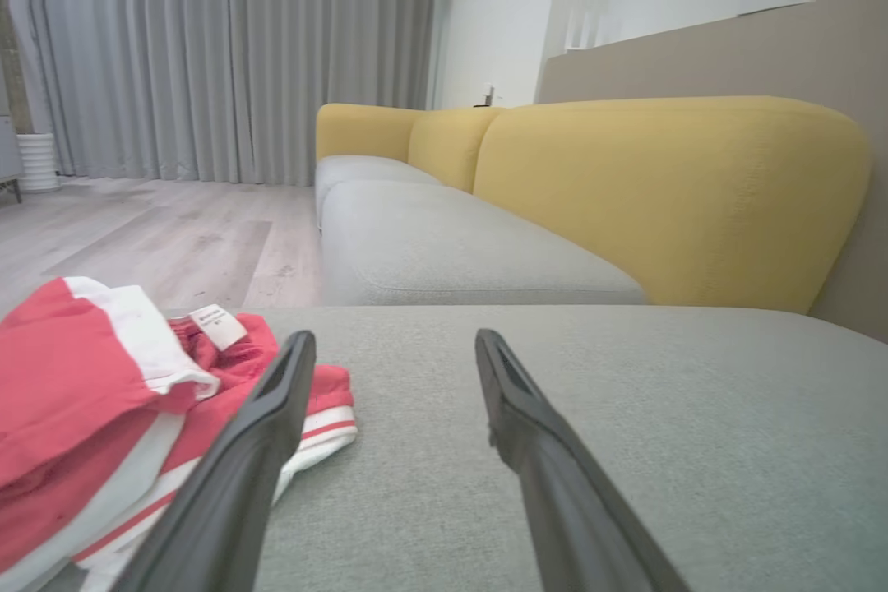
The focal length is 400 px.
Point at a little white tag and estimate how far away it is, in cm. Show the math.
Location: (214, 319)
Edges: (203, 307), (234, 341)
Span in pixels = √((234 - 203)² + (341 - 307)²) = 46 px
Physical span ≈ 3.3 cm
Distance from the camera = focal length × physical span / span in pixels = 400 × 3.3 / 46 = 28.7 cm
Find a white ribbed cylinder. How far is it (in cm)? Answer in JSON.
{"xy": [38, 182], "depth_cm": 243.8}
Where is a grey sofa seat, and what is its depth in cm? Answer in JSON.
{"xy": [422, 245], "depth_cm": 74.4}
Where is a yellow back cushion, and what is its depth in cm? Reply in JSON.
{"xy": [703, 190], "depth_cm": 67.7}
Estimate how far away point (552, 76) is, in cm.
164.2
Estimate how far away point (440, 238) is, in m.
0.792
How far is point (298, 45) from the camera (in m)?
3.064
